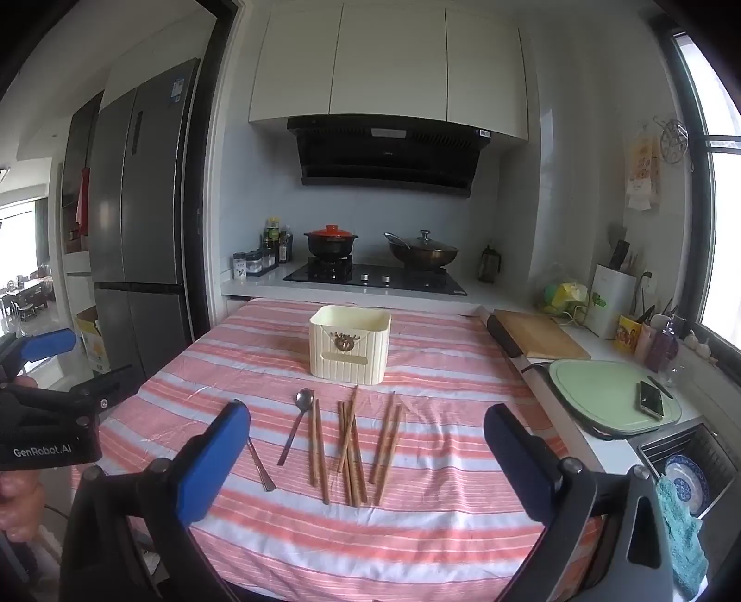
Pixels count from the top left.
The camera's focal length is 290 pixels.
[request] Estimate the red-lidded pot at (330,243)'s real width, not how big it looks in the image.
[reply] 8.7 inches
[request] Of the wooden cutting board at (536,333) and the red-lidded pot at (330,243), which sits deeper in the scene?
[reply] The red-lidded pot
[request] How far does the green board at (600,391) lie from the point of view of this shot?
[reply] 17.1 inches
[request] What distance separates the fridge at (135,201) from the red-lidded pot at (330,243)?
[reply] 38.2 inches
